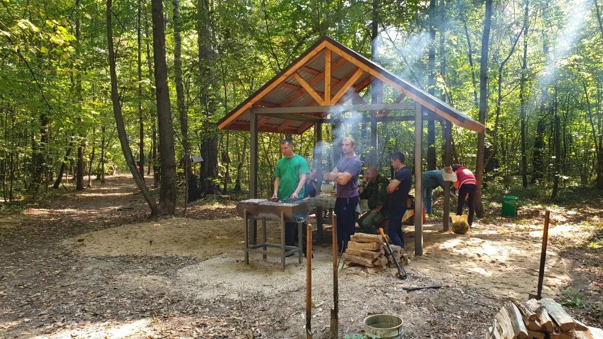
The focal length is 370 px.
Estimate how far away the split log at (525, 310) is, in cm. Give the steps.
Endpoints: (511, 299), (535, 320)
Actual size ≈ 27.3 cm
Size in pixels = √((535 - 511)² + (320 - 299)²) = 32 px
Depth = focal length · actual size / size in pixels = 370 · 27.3 / 32 = 315.7 cm
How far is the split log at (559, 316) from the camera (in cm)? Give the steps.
Endpoints: (545, 298), (571, 330)
Actual size ≈ 33.4 cm
Size in pixels = √((571 - 545)² + (330 - 298)²) = 41 px
Depth = focal length · actual size / size in pixels = 370 · 33.4 / 41 = 301.4 cm
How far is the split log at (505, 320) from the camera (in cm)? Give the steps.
Endpoints: (502, 306), (511, 338)
Actual size ≈ 27.7 cm
Size in pixels = √((511 - 502)² + (338 - 306)²) = 33 px
Depth = focal length · actual size / size in pixels = 370 · 27.7 / 33 = 310.6 cm
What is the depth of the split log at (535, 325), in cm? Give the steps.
Endpoints: (526, 324), (541, 326)
Actual size ≈ 12.3 cm
Size in pixels = √((541 - 526)² + (326 - 324)²) = 15 px
Depth = focal length · actual size / size in pixels = 370 · 12.3 / 15 = 303.4 cm
